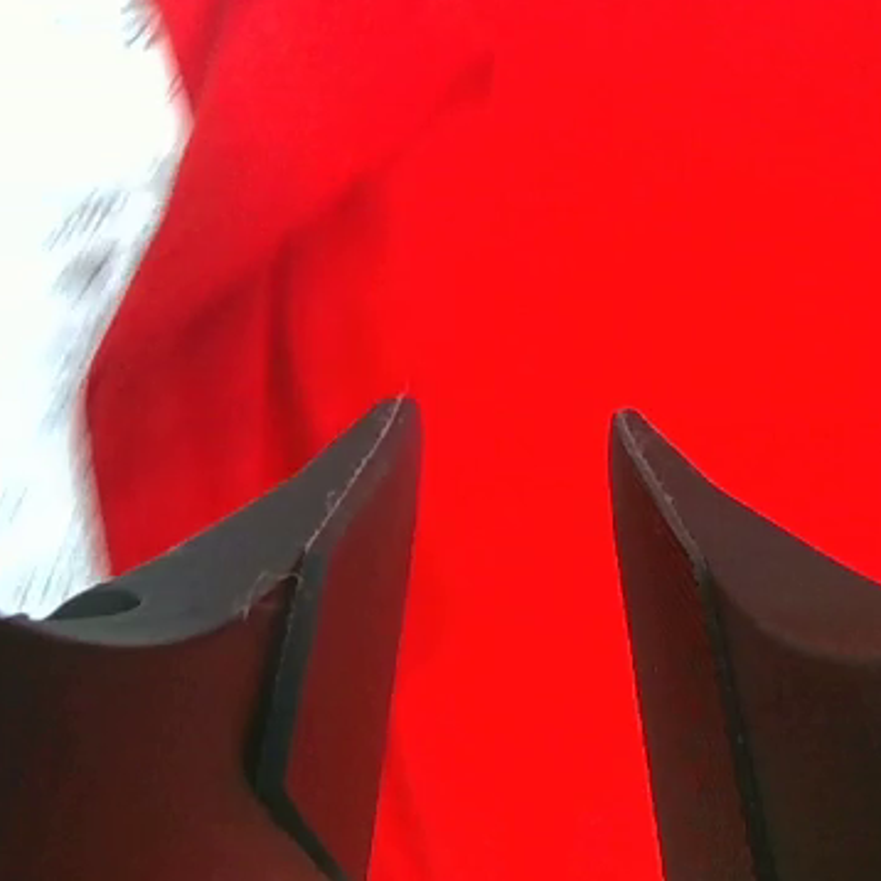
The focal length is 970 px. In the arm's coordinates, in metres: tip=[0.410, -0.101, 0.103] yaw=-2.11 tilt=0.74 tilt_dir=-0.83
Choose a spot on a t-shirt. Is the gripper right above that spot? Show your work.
T-shirt: at (855, 79)
Where the gripper would land: (414, 316)
Offset right in the image ≈ 0.118 m
Offset up in the image ≈ 0.059 m
Image right, in the arm's axes = (cos(yaw), sin(yaw)) = (cos(-2.11), sin(-2.11)) = (-0.513, -0.858)
Image up, in the arm's axes = (-sin(yaw), cos(yaw)) = (0.858, -0.513)
Move = offset right × image right + offset up × image up = 0.118 × (-0.513, -0.858) + 0.059 × (0.858, -0.513) = (-0.010, -0.132) m
Target = tip + move = (0.410, -0.101) + (-0.010, -0.132) = (0.400, -0.233) m
Distance to move = √((-0.010)² + (-0.132)²) = 0.132 m
Lined up (within 0.02 m)? 0.132 ≥ 0.02, so no
